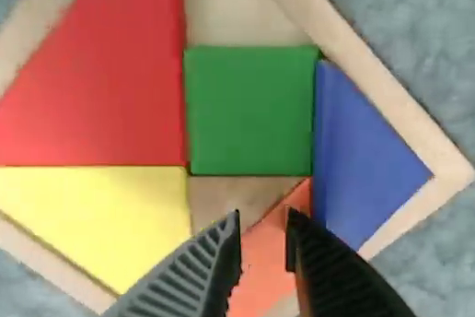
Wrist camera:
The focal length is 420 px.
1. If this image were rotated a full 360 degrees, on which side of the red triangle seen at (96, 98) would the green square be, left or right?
Right
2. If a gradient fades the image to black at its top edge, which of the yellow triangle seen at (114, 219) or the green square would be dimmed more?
The green square
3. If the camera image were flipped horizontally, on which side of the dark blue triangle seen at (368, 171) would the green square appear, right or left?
Right
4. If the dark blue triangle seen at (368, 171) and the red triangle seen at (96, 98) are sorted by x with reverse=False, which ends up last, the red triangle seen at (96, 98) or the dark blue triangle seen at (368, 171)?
The dark blue triangle
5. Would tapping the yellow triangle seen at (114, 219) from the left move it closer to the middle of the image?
Yes
